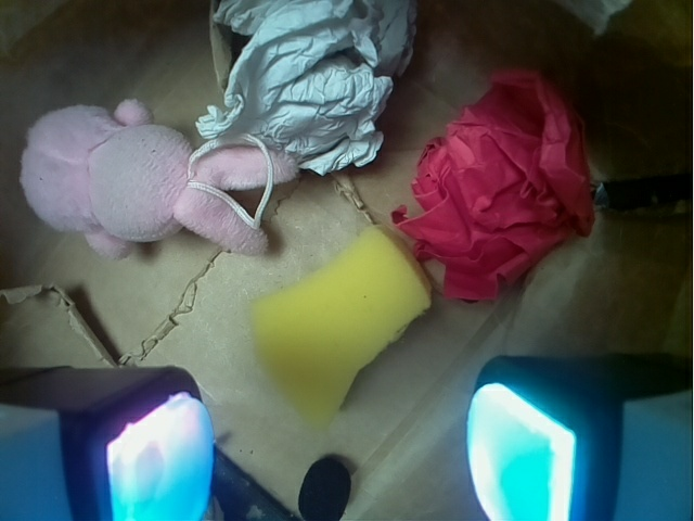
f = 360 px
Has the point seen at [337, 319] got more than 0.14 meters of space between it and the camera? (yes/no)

No.

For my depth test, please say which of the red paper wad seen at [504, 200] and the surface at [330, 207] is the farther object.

surface at [330, 207]

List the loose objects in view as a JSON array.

["pink plush toy", "crumpled white paper", "crumpled red paper", "yellow sponge"]

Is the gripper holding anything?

No, nothing is held.

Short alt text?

Soft and crumpled items on torn cardboard

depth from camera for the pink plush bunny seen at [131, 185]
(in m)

0.100

